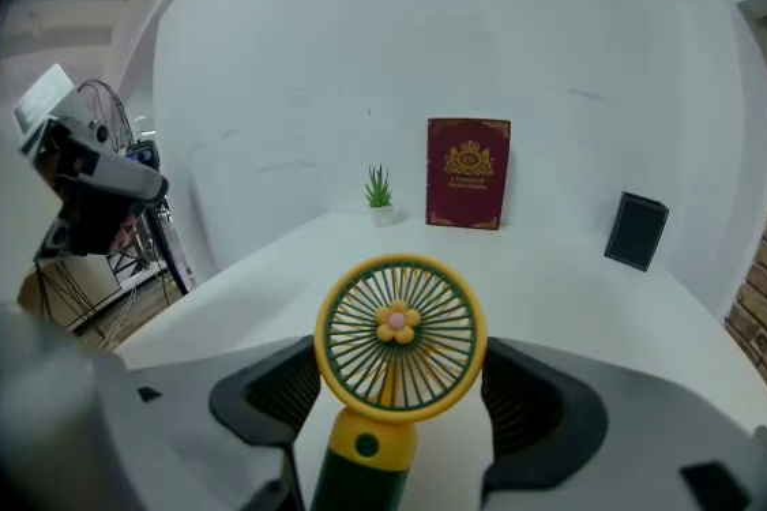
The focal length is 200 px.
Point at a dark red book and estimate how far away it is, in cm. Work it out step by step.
Location: (467, 151)
Endpoints: (428, 173), (506, 174)
Span in pixels = √((506 - 428)² + (174 - 173)²) = 78 px
Real span ≈ 15.2 cm
Depth = focal length × real span / span in pixels = 200 × 15.2 / 78 = 39.0 cm
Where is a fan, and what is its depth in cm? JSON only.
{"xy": [401, 337], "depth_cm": 8.8}
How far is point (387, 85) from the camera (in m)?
0.392
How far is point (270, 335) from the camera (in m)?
0.180
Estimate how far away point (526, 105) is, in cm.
33.4
